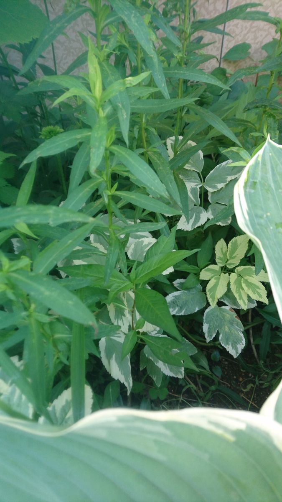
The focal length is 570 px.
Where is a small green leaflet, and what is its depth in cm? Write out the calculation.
Pixel: (54, 296)
Edges: (13, 272), (96, 322)
Size in the image = √((96 - 13)² + (322 - 272)²) = 97 px
True size ≈ 9.5 cm
Depth = focal length × true size / size in the image = 570 × 9.5 / 97 = 55.8 cm
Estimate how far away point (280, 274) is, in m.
0.603
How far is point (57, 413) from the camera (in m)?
0.689
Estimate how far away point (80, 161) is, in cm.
70.5
